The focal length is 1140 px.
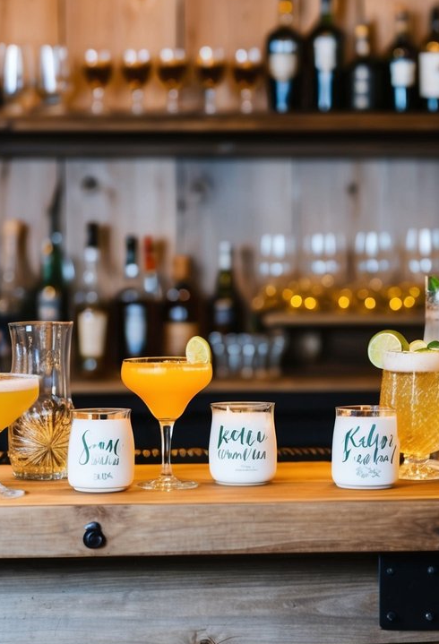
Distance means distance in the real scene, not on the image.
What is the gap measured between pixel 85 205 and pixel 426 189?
0.96 meters

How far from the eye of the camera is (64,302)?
3.15m

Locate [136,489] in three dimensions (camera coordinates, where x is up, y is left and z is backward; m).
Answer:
(-0.22, 0.11, -1.53)

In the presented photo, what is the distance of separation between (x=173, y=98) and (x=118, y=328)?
2.13ft

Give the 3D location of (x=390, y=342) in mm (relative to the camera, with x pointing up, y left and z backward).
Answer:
(-30, -248, -1651)

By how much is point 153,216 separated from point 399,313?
734 mm

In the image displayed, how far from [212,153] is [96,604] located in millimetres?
1814

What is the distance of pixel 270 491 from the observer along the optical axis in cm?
151

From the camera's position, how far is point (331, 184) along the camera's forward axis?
3.21m

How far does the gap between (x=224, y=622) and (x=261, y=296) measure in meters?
1.74

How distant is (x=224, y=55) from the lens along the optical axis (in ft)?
10.3

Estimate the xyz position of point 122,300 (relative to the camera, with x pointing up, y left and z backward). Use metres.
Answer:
(0.06, 0.27, -3.14)

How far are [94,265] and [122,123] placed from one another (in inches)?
17.4

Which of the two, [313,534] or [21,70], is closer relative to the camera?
[313,534]

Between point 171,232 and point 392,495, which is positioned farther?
point 171,232

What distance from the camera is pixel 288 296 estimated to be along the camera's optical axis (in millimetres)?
3164

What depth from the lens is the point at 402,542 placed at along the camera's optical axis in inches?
57.2

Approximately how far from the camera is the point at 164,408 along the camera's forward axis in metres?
1.56

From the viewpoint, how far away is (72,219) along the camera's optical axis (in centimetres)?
319

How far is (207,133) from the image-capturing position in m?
3.02

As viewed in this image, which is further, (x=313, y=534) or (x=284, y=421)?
(x=284, y=421)
